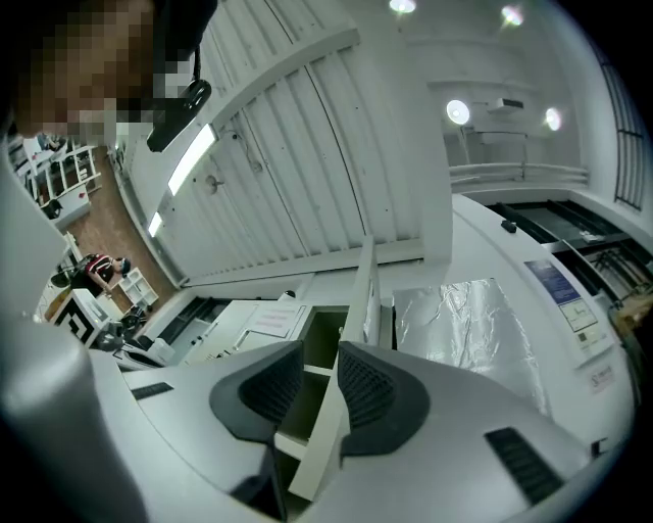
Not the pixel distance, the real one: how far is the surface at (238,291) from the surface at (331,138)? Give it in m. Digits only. 2.546
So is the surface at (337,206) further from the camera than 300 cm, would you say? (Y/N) N.
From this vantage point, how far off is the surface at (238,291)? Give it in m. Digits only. 2.459
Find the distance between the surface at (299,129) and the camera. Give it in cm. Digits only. 110.1
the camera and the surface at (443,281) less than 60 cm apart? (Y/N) N.
